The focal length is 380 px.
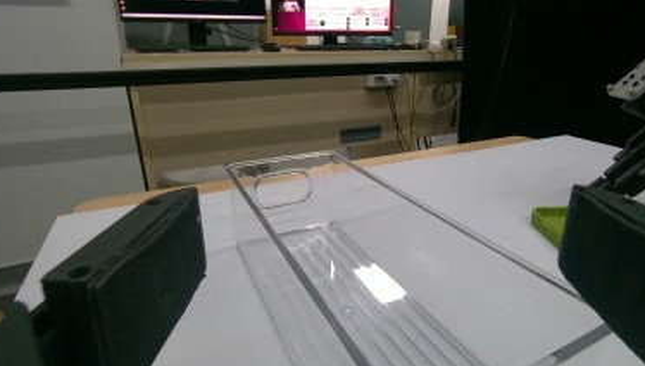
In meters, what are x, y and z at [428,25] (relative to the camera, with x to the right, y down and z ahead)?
(0.886, -1.316, 3.048)

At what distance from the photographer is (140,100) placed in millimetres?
1332

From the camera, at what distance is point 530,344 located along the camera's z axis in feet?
0.579

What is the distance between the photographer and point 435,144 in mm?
1900

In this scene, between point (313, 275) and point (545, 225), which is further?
point (545, 225)

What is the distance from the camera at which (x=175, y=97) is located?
1370 mm

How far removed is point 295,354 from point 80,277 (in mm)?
171

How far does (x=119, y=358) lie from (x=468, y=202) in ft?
1.313

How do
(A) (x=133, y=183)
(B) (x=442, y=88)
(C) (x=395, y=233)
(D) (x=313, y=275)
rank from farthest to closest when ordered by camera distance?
(B) (x=442, y=88), (A) (x=133, y=183), (D) (x=313, y=275), (C) (x=395, y=233)

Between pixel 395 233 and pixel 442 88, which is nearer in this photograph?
pixel 395 233

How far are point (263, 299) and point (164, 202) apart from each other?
0.619 feet

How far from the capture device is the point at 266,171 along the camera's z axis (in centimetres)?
32.6

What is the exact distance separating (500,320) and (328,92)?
4.827ft

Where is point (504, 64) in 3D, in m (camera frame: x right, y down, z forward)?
(0.721, -0.468, 1.433)

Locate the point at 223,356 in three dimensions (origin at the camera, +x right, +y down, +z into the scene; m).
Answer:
(-0.057, 0.100, 0.220)

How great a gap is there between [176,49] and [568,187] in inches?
55.75

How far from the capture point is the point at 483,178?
479 millimetres

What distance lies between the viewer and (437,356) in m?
0.211

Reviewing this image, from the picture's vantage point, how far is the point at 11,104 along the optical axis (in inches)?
45.95

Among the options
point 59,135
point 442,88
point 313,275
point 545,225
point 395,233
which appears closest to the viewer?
point 395,233

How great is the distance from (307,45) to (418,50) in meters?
0.554

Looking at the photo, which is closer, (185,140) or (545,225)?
(545,225)

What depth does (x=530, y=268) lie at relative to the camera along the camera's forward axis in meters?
0.165
